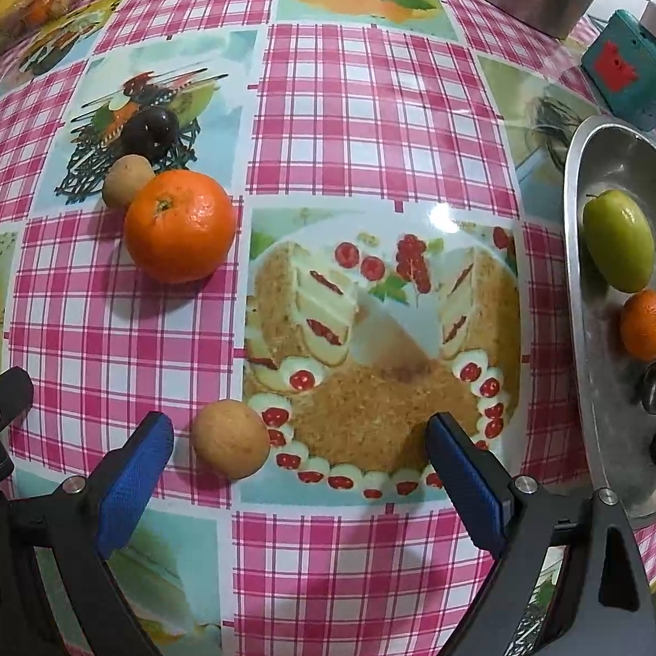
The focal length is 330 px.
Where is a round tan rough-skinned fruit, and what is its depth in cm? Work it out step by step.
Pixel: (227, 434)
Opposite edges: (198, 413), (264, 463)
Size in pixels = √((264 − 198)² + (463 − 413)²) = 83 px
Real size ≈ 2.6 cm
Depth = focal length × real size / size in pixels = 330 × 2.6 / 83 = 10.3 cm
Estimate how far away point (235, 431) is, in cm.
9.7
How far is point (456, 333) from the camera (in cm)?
11.9
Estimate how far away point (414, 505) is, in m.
0.112
